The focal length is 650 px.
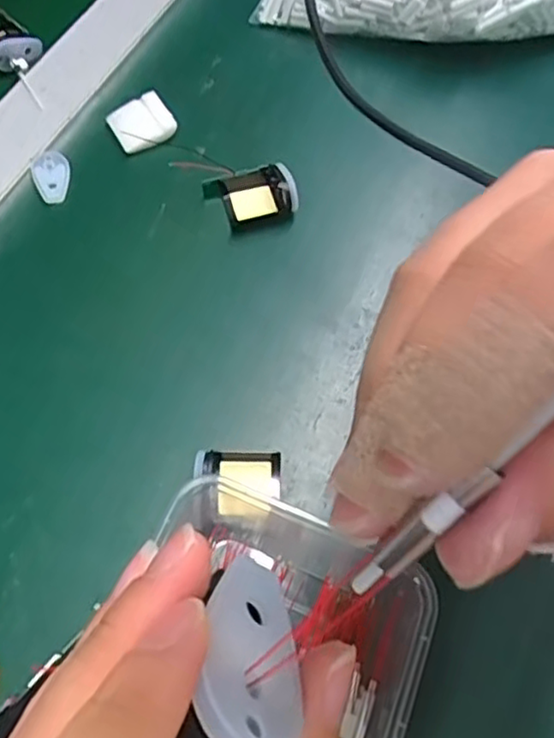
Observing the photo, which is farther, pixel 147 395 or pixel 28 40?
pixel 28 40

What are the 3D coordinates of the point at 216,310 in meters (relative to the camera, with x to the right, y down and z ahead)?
(-0.034, -0.033, 0.361)

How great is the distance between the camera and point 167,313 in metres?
0.36

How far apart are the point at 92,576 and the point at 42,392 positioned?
0.10m

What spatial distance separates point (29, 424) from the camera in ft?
1.11

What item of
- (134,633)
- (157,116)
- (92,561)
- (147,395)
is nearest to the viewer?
(134,633)

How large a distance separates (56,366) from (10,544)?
0.09 m

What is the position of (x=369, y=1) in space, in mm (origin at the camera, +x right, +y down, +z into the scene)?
(62, -249, 412)

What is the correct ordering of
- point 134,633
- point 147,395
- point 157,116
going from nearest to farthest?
1. point 134,633
2. point 147,395
3. point 157,116

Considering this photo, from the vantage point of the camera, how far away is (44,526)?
1.044 feet

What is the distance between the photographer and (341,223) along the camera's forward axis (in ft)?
1.25

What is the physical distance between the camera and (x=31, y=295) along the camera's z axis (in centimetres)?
36.0

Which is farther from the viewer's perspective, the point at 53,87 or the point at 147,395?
the point at 53,87

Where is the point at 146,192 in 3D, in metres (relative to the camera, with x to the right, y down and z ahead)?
(-0.080, -0.109, 0.390)

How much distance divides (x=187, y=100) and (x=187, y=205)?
83mm

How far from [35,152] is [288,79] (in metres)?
0.17

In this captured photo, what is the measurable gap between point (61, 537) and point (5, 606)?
1.37 inches

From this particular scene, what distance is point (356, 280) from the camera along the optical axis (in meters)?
0.37

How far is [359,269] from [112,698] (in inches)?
12.15

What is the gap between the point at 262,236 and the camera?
1.243 feet

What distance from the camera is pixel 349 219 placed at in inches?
15.05

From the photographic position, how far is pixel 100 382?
346 millimetres

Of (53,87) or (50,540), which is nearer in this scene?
(50,540)
